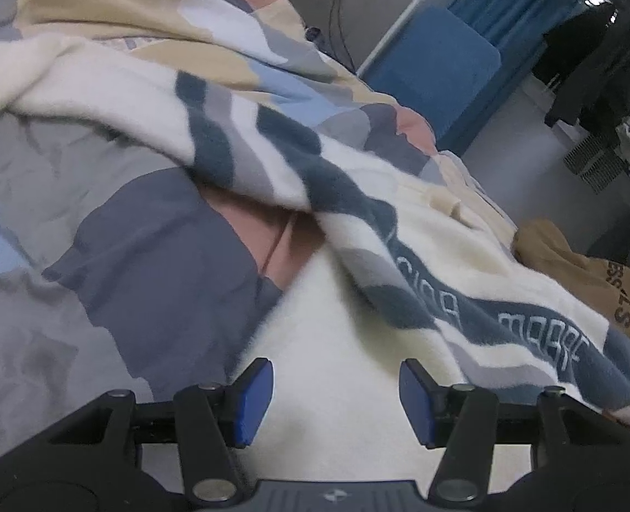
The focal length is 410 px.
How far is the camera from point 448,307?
42.5cm

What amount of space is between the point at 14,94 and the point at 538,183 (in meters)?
2.600

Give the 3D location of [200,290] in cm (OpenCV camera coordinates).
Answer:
(-7.2, 2.1, 25.1)

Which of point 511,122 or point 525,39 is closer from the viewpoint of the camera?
point 525,39

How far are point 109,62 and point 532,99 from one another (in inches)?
95.97

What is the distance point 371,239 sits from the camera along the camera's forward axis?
0.320m

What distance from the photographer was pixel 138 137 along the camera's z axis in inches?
11.34

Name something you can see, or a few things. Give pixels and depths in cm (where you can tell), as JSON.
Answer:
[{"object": "patchwork bed", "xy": [129, 268], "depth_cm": 21.1}, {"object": "brown garment", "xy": [608, 285]}]

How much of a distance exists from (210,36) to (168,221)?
1.096 ft

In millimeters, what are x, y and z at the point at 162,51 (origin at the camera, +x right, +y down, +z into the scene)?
(-170, -226, 393)

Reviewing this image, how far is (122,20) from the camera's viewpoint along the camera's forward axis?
34.3 centimetres

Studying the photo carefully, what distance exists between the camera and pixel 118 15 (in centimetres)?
33.4

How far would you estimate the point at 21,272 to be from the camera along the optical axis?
18.2 cm

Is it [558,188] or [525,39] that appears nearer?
[525,39]

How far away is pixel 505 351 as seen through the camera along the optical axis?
0.376 m

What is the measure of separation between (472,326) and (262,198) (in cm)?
25.4

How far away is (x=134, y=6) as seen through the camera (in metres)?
0.343

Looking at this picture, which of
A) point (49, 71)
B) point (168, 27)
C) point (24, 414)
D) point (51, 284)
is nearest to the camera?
point (24, 414)
